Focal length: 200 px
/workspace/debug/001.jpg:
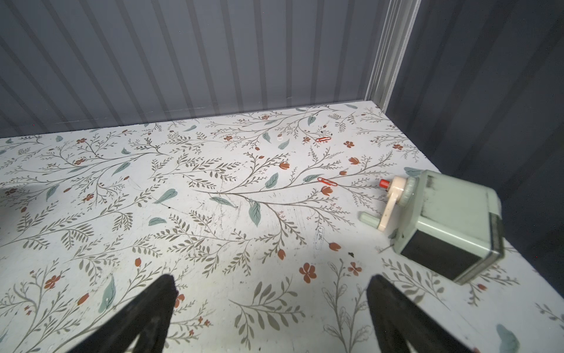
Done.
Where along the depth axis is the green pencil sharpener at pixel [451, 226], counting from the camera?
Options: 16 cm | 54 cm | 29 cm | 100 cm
16 cm
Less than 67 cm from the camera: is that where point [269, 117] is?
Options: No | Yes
Yes
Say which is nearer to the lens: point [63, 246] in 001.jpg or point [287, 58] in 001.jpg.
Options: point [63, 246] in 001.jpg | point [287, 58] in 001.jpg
point [63, 246] in 001.jpg
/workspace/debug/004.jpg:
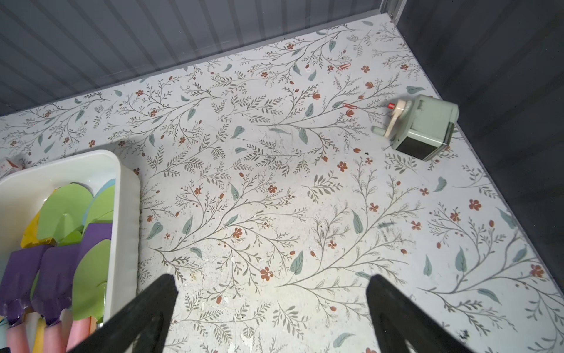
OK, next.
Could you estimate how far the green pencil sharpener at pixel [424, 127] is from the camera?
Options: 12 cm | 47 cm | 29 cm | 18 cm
29 cm
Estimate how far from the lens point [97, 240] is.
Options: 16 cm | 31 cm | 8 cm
31 cm
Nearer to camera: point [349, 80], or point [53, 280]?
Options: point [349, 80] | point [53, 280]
point [53, 280]
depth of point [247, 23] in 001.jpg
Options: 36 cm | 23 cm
36 cm
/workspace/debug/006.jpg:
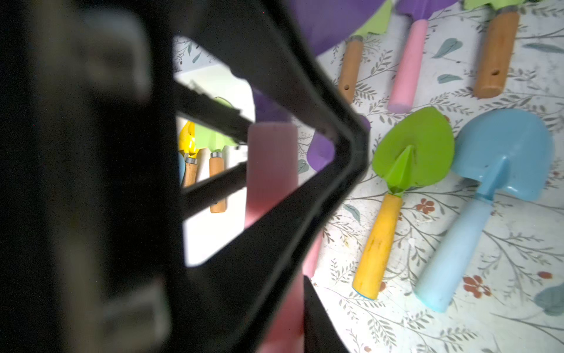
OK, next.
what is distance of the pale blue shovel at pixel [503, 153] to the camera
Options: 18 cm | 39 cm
18 cm
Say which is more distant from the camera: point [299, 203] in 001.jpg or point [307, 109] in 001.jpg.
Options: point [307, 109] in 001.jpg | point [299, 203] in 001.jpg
point [307, 109] in 001.jpg
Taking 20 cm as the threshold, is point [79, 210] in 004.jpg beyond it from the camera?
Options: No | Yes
Yes
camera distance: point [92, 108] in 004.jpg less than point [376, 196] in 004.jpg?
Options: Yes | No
No
